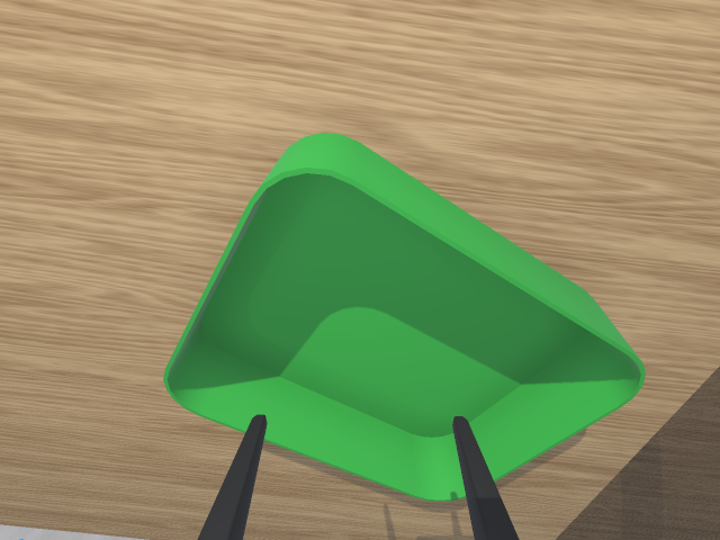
fingertip-to-pixel (9, 284) lateral offset: left: 28.4 cm
fingertip distance (the bin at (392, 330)): 18.5 cm
forward distance from the jaw tips along the tool axis to pixel (48, 264): 16.7 cm
end effector approach offset of pixel (9, 284): 16.9 cm
